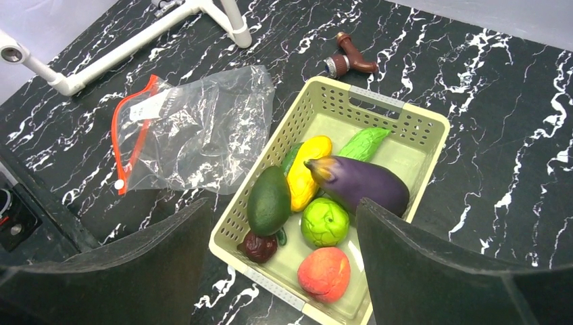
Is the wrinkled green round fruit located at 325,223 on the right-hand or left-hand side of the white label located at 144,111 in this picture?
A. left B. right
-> B.
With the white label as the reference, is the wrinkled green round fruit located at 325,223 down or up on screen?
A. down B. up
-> A.
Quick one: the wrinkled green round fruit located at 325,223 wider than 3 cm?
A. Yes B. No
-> A.
